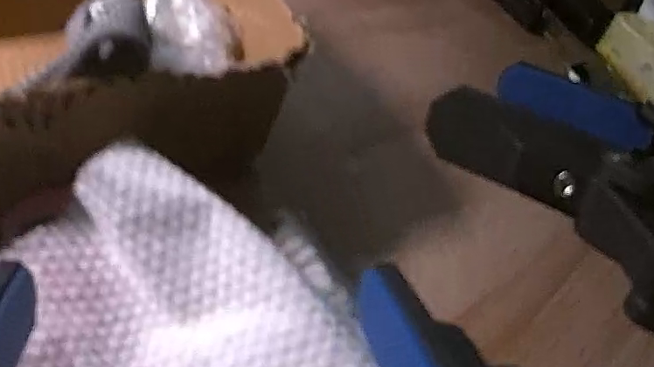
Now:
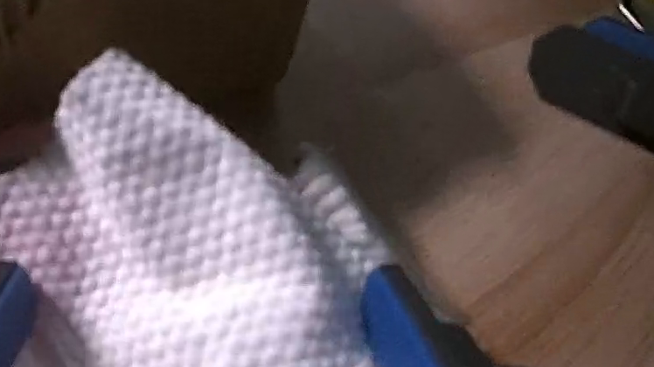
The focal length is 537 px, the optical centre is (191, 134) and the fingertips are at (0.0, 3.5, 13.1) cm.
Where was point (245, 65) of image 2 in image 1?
[231, 143]
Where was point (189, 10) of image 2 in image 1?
[189, 105]
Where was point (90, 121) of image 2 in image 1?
[105, 193]
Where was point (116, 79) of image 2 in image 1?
[125, 159]
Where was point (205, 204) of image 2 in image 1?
[201, 253]
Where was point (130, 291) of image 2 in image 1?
[148, 325]
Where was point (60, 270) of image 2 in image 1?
[86, 305]
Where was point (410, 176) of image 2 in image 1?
[371, 234]
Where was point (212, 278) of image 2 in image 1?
[211, 311]
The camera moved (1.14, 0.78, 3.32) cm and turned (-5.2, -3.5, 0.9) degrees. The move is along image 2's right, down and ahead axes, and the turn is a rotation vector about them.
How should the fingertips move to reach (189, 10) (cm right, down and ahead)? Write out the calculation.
Same point in image 1: (189, 105)
Lens distortion: small
Corrected for the turn = (189, 105) rotated by (5.2, 3.5, -0.9) degrees = (221, 55)
Shift in y = 55 - 10 = 45 px
Pixels from centre = 55 - 134 = -79 px
Depth = (focal length × move down - pixels from centre × move ahead) / shift = (537 × 0.78 - (-79) × 3.32) / 45 = (418.86 - (-262.28)) / 45 = 681.14 / 45 = 15.1 cm
Right of the camera = (x - centre x) × depth / focal length = (189 - 191) × 15.1 / 537 = -0.1 cm
Down from the camera = (y - centre y) × depth / focal length = (10 - 134) × 15.1 / 537 = -3.5 cm
Offset = (right, down, depth) - fingertips = (-0.1, -3.5, 15.1) - (0.0, 3.5, 13.1) = (-0.1, -7.0, 2.0) cm
Between the fingers? no
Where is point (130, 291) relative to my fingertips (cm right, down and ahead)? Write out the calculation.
Same point in image 1: (148, 325)
Lens distortion: small
Corrected for the turn = (148, 325) rotated by (5.2, 3.5, -0.9) degrees = (184, 272)
Shift in x = 184 - 130 = 54 px
Pixels from centre = 184 - 191 = -7 px
Depth = (focal length × move right - pixels from centre × move ahead) / shift = (537 × 1.14 - (-7) × 3.32) / 54 = (612.18 - (-23.24)) / 54 = 635.42 / 54 = 11.8 cm
Right of the camera ≈ -1.4 cm
Down from the camera ≈ 3.6 cm
Offset = (right, down, depth) - fingertips = (-1.4, 3.6, 11.8) - (0.0, 3.5, 13.1) = (-1.4, 0.1, -1.3) cm
Between the fingers? yes
